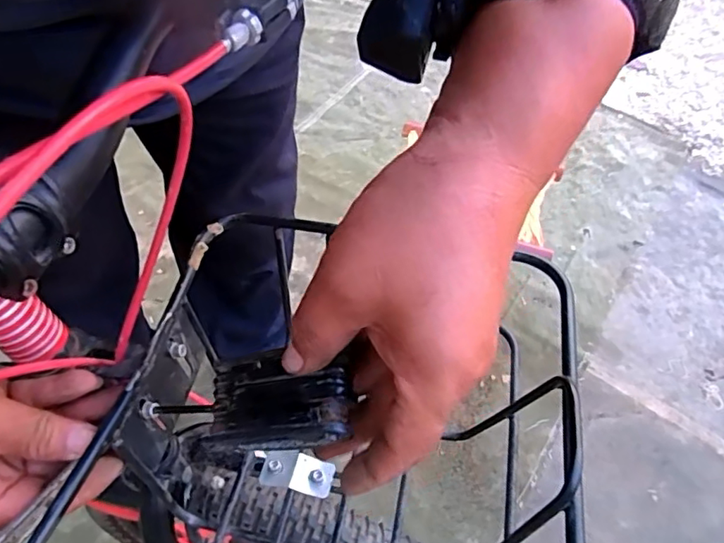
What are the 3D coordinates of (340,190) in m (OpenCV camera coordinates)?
(-0.053, -0.194, 1.344)

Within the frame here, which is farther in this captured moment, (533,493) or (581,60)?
(533,493)

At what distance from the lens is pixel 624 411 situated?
1046 mm

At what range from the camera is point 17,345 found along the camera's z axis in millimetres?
287

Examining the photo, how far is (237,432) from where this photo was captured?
25.4 centimetres

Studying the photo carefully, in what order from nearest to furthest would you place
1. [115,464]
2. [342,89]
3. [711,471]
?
[115,464] → [711,471] → [342,89]

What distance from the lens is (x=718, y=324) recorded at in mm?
1209

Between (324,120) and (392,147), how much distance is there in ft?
0.651

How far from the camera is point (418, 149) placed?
201 millimetres

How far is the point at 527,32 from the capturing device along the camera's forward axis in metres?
0.193

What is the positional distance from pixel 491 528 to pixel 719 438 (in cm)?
49.0

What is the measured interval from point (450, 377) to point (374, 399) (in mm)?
60

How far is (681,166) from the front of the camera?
1.602 metres

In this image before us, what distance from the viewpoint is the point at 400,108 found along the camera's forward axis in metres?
1.531

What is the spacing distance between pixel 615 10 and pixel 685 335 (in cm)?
118.4

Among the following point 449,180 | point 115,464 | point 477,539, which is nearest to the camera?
point 449,180

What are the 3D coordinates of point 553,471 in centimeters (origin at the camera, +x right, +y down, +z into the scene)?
(34.6, 36.3, 96.6)

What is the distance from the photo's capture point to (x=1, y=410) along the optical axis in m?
0.254

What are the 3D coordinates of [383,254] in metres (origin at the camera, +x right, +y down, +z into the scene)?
(0.008, -0.005, 0.193)

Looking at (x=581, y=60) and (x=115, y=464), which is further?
(x=115, y=464)

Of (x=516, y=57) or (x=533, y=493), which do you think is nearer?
(x=516, y=57)

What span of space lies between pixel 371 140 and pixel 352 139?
0.157ft
